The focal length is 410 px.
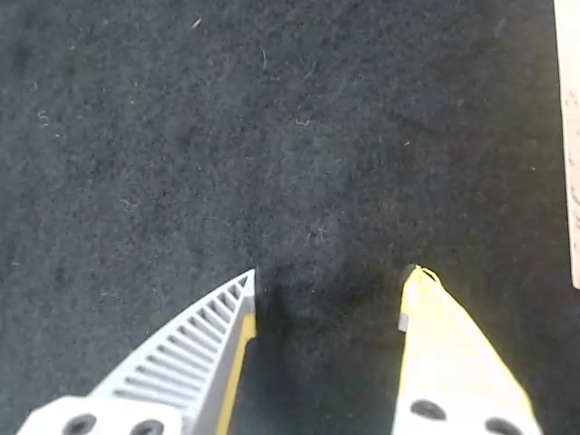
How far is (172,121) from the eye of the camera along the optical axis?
14.0cm

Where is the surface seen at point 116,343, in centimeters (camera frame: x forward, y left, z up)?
(13.4, 5.3, -4.2)

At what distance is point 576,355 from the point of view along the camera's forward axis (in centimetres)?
12.5

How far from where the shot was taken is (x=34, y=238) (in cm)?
13.8

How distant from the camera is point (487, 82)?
13.7 centimetres

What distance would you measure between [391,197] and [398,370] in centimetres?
5.2

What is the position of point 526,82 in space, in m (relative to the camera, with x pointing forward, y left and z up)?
(0.136, -0.081, 0.043)

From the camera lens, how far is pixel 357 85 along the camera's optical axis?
13.8cm

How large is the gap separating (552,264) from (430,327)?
6.1 centimetres

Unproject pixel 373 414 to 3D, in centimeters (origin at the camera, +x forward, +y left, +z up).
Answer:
(12.3, -2.8, -6.0)

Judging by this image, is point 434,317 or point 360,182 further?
point 360,182

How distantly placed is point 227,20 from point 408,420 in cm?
13.1

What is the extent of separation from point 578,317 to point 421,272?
54mm

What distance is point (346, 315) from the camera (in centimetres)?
13.1

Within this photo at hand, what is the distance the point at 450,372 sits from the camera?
82 mm

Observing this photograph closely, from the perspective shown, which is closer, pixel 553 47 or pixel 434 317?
pixel 434 317

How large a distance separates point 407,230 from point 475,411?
0.209ft

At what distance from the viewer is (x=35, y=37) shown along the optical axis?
14.7cm

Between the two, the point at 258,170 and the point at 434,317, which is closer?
the point at 434,317

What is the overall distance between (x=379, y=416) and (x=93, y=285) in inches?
3.87

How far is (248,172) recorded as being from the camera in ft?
0.44
